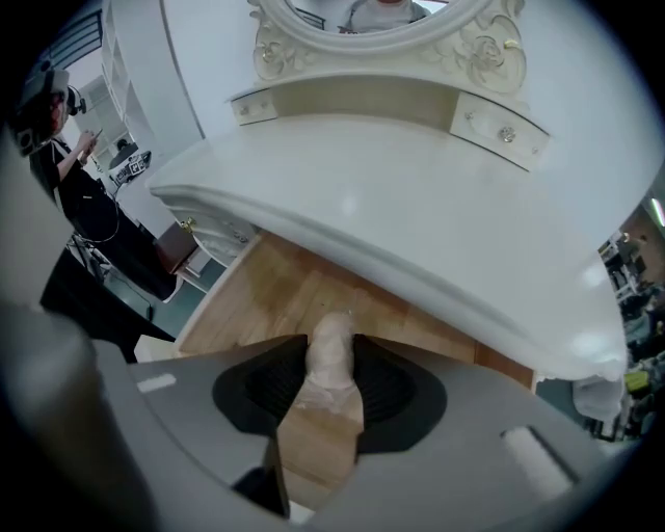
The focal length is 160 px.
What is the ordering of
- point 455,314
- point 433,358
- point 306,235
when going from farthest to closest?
point 306,235
point 455,314
point 433,358

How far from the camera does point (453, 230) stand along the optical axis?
4.61 inches

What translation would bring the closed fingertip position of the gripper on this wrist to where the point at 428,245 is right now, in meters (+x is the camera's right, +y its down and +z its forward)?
(0.081, -0.066, 0.003)

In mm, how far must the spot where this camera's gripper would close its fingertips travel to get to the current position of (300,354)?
21

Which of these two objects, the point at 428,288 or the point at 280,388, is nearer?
the point at 280,388

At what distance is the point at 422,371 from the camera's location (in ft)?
0.19

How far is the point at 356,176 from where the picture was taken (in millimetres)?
165

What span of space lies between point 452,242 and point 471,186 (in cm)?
13.1

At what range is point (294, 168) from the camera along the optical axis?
183 mm

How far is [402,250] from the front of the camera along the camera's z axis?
0.11m

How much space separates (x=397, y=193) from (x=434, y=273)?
0.09 meters

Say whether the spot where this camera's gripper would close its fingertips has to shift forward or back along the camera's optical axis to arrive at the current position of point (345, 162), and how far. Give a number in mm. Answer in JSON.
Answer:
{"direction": "forward", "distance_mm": 79}

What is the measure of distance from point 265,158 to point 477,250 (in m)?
0.29

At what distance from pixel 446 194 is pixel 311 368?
8.32 inches

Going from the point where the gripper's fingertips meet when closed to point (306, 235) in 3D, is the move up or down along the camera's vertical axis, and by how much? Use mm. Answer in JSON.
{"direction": "up", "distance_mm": 75}

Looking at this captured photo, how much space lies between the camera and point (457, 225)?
0.394 ft

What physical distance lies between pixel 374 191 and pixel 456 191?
107mm

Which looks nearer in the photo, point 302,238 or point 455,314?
point 455,314

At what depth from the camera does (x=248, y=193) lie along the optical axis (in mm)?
159

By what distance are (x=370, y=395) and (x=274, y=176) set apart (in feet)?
0.77

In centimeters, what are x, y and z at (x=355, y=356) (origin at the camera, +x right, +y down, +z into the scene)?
(1.6, 6.3, 9.5)

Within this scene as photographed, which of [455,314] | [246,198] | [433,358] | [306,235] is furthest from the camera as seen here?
[246,198]

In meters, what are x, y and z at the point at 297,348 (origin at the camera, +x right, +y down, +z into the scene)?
(-0.021, 0.053, 0.088)

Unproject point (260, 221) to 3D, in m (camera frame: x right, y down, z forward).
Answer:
(-0.071, -0.040, 0.145)

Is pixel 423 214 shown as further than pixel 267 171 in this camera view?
No

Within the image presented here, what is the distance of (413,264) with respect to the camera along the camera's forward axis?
0.335 ft

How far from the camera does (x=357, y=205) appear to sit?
5.39 inches
